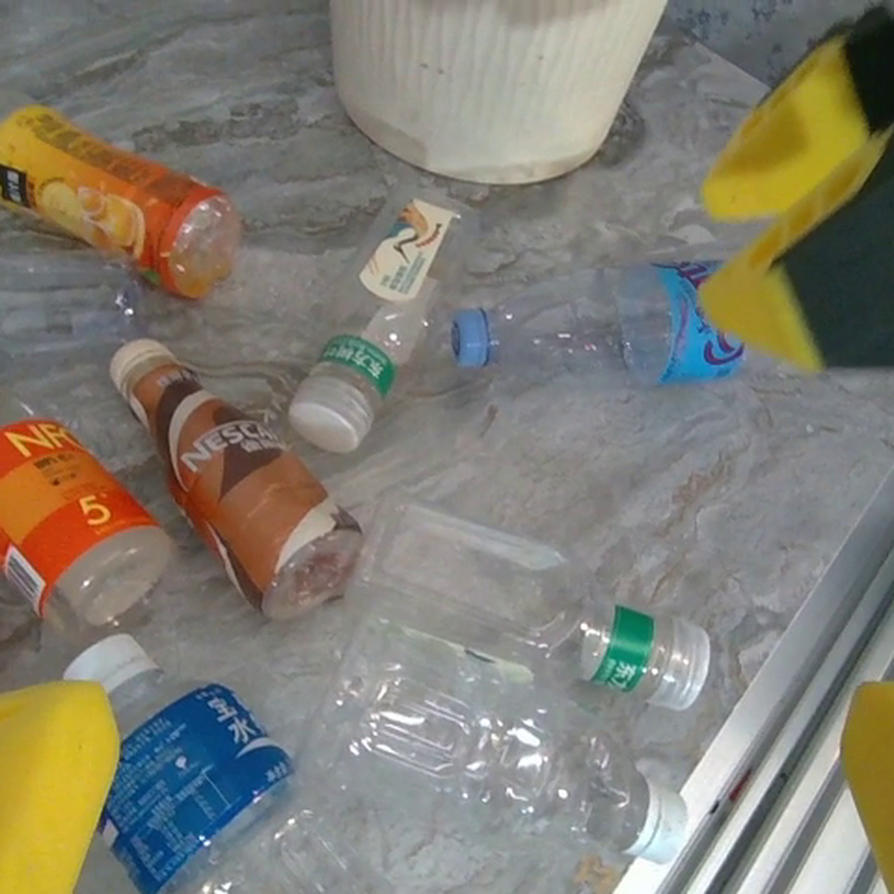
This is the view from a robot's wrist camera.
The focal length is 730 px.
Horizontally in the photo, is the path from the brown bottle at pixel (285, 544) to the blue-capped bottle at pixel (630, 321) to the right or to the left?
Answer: Right
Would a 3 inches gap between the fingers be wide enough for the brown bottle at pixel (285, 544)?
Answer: Yes
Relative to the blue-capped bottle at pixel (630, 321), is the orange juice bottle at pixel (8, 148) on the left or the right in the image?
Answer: Left
